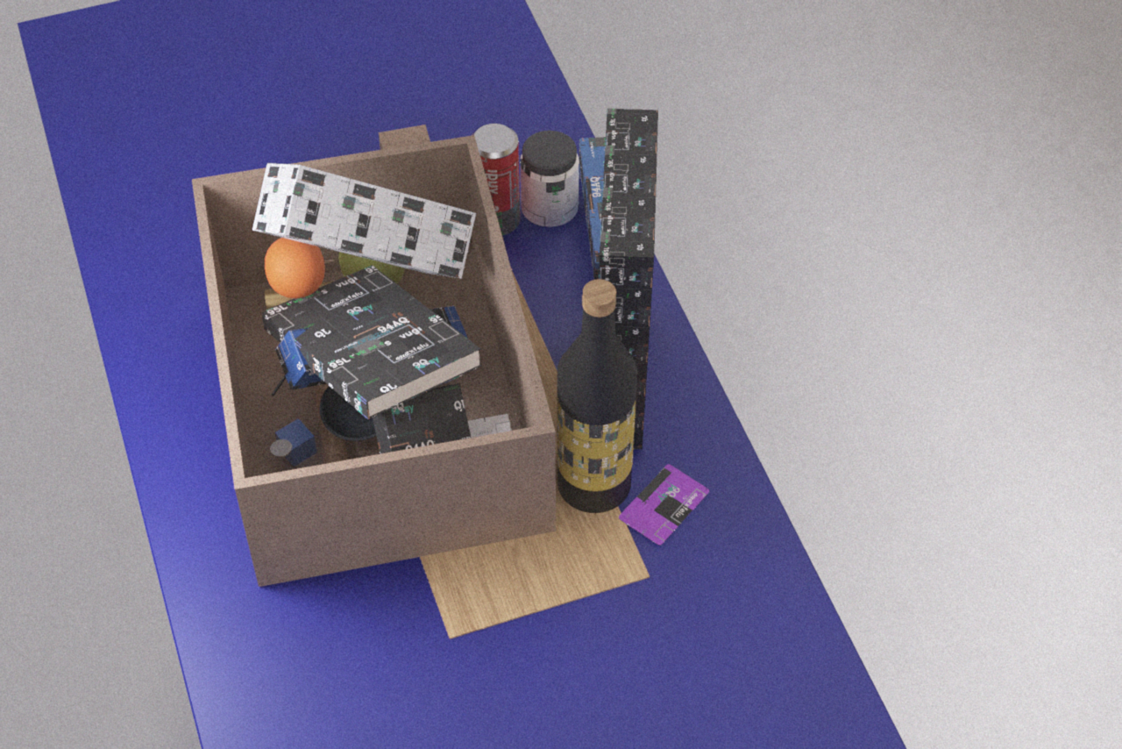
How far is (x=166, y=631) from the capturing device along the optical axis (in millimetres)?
2846

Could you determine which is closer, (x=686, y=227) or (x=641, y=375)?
(x=641, y=375)

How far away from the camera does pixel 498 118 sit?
2234 millimetres

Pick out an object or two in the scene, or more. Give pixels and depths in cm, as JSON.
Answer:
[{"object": "can", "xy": [501, 172], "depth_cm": 202.8}, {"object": "bottle", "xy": [596, 409], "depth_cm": 174.4}]

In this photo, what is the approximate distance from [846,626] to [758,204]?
0.888m

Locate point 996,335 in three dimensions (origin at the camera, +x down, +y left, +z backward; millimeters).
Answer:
(-67, -753, -3208)

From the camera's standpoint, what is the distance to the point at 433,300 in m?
2.052

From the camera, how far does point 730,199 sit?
340.4 centimetres

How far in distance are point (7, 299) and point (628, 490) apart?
1.735 meters

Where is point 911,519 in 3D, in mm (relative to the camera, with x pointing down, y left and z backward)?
(233, -561, -2974)

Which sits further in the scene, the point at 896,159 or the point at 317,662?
the point at 896,159

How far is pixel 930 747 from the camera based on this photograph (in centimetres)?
272.8

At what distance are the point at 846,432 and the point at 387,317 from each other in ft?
4.530

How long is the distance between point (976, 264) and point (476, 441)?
179.8 cm

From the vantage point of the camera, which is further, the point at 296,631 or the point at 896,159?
the point at 896,159

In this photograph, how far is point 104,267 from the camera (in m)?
2.088

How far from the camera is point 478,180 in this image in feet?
6.345

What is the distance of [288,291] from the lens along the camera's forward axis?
6.145 ft
